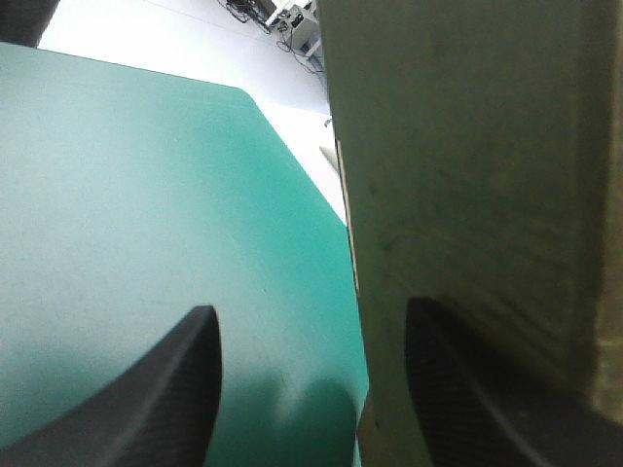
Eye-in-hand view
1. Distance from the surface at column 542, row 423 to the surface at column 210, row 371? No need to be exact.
7 cm
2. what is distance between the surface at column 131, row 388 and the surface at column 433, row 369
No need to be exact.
6 cm
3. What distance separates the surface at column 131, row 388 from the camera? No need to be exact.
8 cm
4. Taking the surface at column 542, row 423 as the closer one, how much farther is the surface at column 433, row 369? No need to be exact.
3 cm
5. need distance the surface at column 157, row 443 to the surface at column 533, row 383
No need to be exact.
6 cm
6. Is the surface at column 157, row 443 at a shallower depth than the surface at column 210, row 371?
Yep
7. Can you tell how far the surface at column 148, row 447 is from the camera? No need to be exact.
7 cm
